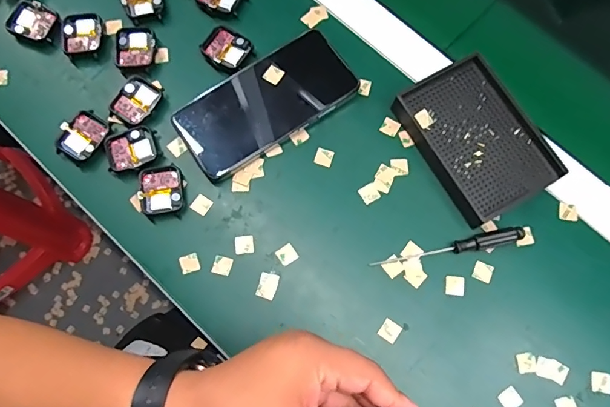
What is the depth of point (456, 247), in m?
0.368
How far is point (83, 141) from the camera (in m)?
0.388
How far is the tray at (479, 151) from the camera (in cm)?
39.2
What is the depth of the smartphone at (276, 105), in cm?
40.3
